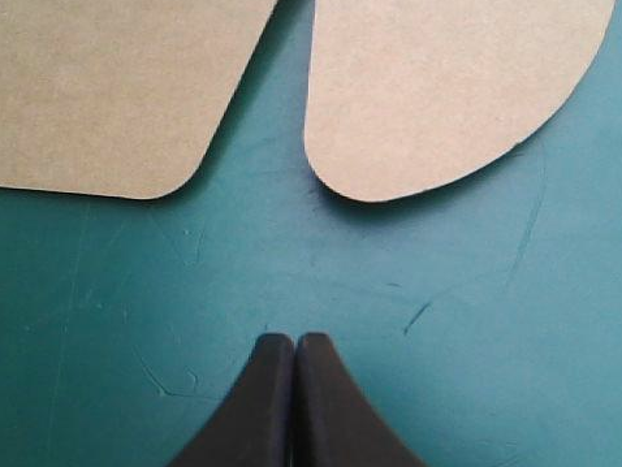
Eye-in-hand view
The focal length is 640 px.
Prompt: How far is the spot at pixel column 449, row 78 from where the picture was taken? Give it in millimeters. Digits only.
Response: 200

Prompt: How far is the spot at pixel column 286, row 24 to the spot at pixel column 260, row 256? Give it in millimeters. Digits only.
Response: 81

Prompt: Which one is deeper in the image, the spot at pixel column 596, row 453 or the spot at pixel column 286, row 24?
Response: spot at pixel column 286, row 24

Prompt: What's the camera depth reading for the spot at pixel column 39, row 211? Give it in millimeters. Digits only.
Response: 213

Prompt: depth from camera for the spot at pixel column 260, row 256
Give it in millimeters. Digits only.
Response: 203

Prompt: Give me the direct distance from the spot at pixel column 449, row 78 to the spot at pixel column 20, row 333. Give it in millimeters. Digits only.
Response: 158

